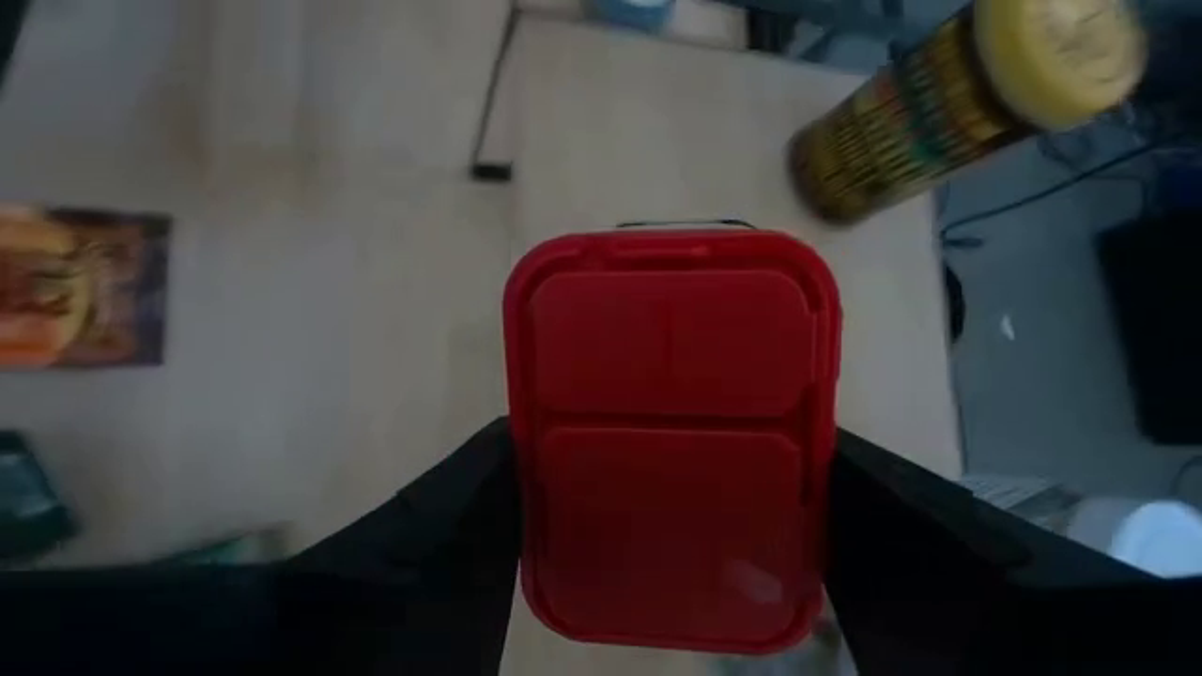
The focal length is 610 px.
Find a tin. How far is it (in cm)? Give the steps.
Location: (671, 436)
Edges: (513, 441), (834, 441)
Span in pixels = 834 − 513 = 321 px
Physical span ≈ 4.7 cm
Depth = focal length × physical span ÷ span in pixels = 610 × 4.7 ÷ 321 = 8.9 cm
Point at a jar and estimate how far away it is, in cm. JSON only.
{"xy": [940, 94], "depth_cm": 18.5}
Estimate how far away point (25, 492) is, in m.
0.26
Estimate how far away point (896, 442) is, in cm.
25.7
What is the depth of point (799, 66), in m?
0.27
